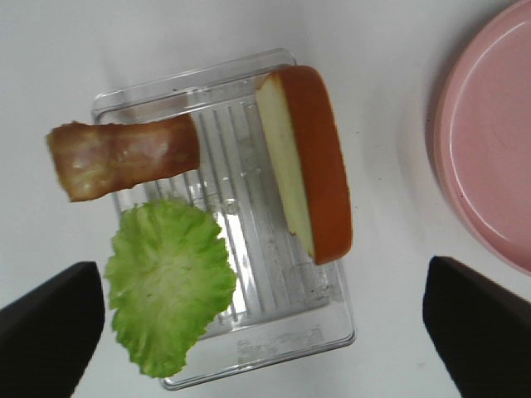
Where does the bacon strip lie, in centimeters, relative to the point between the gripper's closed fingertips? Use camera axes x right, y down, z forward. (-9.8, -4.3, 12.7)
